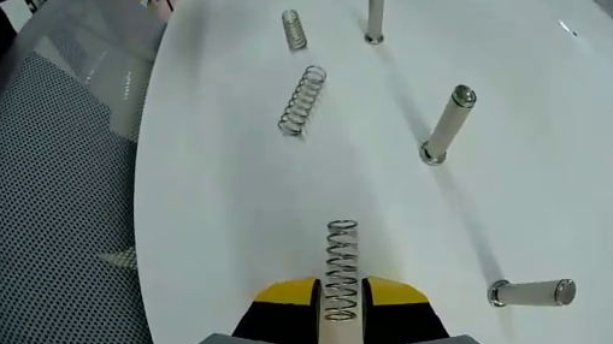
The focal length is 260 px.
Input: Can the hand, opened 30 mm, get around the spring at column 341, row 288? Answer yes or no.
Output: Yes
Input: Guess how far the bare metal pin at column 461, row 101 is from the lens. (Unit: millimeters) No need to be exact.
Output: 98 mm.
Input: what depth is the spring at column 341, row 288 at
(Unit: millimeters) No need to be exact.
Output: Roughly 119 mm from the viewpoint.
Input: I'd like to know the distance between the bare metal pin at column 461, row 101 and the spring at column 341, row 288. (Unit: millimeters) No need to be exact.
Output: Around 105 mm.
